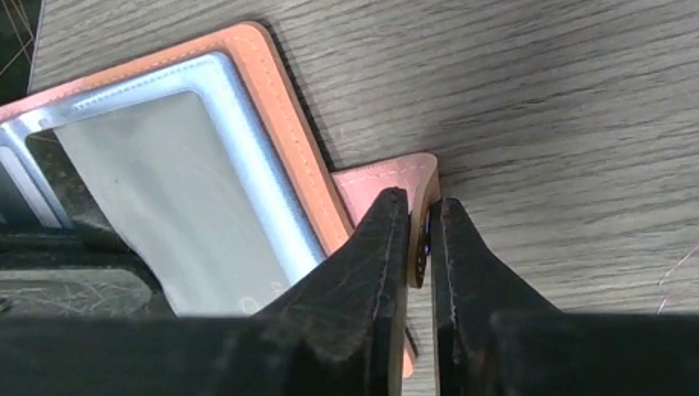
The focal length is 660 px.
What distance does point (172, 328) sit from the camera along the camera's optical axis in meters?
0.037

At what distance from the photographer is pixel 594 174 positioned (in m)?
0.139

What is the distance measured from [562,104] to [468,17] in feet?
0.089

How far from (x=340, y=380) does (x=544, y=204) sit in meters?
0.110

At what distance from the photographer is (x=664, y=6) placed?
11.6cm

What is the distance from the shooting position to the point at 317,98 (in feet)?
0.514

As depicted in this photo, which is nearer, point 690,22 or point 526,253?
point 690,22

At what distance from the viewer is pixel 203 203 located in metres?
0.179

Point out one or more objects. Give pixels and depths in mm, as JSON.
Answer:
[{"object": "small salmon-tan leather-look card holder", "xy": [172, 174], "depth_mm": 179}]

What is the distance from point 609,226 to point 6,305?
158mm

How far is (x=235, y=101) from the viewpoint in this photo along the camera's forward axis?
6.30 inches

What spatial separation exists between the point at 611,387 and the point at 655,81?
10.8cm

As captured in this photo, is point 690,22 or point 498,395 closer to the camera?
point 498,395

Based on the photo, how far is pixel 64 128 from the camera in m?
0.186

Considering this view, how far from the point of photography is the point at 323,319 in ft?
0.271

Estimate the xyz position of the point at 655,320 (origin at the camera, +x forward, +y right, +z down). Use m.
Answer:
(0.034, 0.016, 0.007)

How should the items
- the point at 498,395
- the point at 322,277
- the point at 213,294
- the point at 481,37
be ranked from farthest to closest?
1. the point at 213,294
2. the point at 481,37
3. the point at 322,277
4. the point at 498,395

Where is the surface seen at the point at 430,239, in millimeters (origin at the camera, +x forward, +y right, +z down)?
(114, 14, 7)
